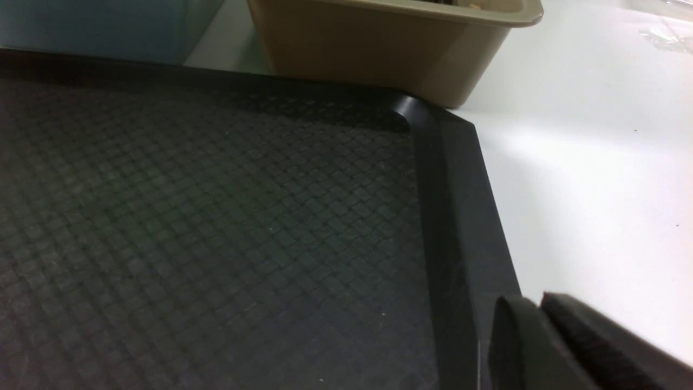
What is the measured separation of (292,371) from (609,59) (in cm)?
45.3

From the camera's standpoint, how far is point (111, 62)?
39.6 cm

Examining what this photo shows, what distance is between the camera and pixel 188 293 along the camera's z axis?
0.249 m

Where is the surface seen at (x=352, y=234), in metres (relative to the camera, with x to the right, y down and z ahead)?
(-0.002, 0.018, 0.290)

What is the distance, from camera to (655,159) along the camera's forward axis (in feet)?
1.231

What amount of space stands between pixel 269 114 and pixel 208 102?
0.159 ft

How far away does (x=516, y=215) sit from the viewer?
316 millimetres

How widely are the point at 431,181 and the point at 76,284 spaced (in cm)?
20.5

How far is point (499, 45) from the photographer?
34.9 centimetres

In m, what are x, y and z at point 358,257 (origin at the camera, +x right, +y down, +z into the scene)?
(0.001, 0.030, 0.278)

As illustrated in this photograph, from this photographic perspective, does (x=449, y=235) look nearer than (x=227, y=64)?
Yes

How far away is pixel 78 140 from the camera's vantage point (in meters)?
0.330

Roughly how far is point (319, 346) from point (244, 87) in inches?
9.33

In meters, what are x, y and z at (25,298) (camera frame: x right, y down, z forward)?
(-0.161, 0.046, 0.239)

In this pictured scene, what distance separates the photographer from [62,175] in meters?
0.304

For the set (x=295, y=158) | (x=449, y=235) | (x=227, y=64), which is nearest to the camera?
(x=449, y=235)

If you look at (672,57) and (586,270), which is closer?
(586,270)

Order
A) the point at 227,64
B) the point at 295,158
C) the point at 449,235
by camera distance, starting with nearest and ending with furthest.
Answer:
the point at 449,235 → the point at 295,158 → the point at 227,64

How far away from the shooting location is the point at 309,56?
0.377 meters

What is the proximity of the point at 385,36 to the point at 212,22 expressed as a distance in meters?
0.214

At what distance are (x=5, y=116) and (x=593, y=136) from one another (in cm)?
43.6

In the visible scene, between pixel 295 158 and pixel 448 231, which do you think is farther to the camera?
pixel 295 158

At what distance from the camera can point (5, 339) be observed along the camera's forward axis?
223mm
